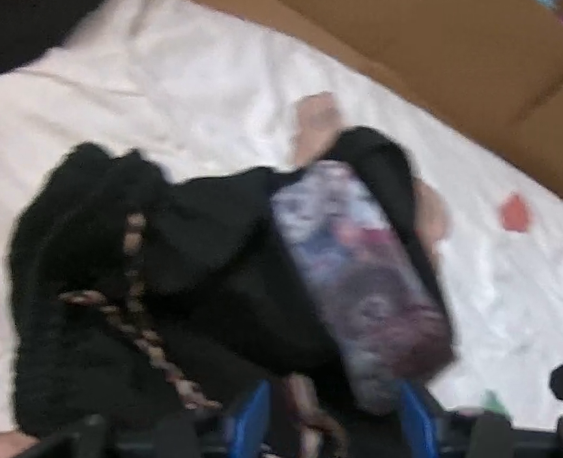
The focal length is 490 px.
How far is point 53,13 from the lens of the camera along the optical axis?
0.342m

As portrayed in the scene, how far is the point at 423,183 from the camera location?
19.94 inches

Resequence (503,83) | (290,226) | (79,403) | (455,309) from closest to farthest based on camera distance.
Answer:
(79,403), (290,226), (455,309), (503,83)

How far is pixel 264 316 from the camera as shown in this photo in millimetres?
250

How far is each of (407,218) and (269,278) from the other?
8.3cm

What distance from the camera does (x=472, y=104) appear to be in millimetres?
618

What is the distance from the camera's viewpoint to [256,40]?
0.494m

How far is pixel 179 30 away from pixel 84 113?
15.2 centimetres

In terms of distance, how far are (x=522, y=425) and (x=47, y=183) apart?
0.444m

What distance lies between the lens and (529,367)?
44.0 centimetres

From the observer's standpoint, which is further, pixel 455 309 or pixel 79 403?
pixel 455 309

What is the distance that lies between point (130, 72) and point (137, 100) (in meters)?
0.030

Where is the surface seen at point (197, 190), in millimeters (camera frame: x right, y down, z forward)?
(-44, -21, 253)

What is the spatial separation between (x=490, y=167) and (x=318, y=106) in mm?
262

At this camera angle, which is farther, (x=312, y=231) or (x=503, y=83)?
(x=503, y=83)

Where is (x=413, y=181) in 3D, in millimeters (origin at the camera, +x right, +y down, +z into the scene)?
(79, -29, 282)

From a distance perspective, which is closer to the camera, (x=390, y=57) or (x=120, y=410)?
(x=120, y=410)

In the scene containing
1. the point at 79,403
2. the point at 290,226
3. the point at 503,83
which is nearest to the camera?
the point at 79,403

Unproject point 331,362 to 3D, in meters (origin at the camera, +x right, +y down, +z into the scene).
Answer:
(0.026, 0.072, 0.252)

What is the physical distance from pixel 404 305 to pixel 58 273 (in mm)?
174

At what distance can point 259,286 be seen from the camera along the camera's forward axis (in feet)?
0.824

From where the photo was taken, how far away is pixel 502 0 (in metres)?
0.504

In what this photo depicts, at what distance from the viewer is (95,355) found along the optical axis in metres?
0.221
